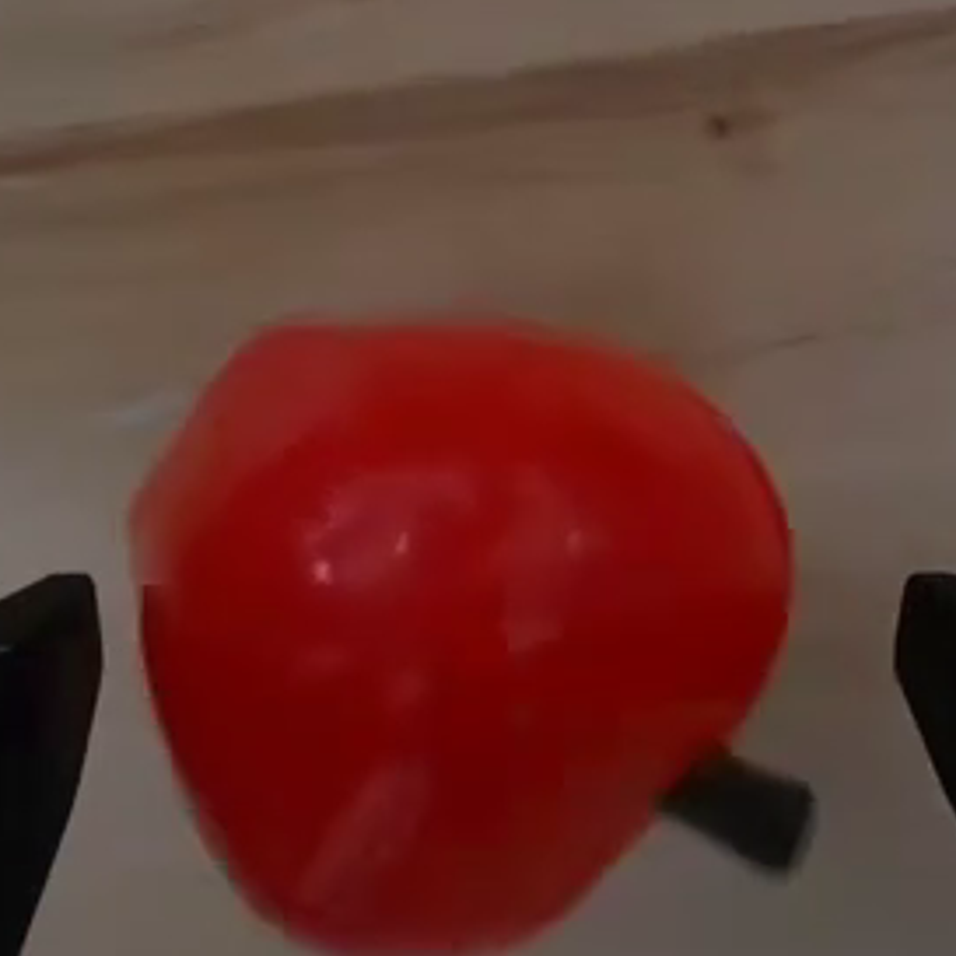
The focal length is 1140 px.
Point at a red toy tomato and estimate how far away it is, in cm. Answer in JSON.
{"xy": [460, 541], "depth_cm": 8.1}
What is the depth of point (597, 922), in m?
0.14
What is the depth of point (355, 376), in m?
0.09
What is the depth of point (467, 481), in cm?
8.2
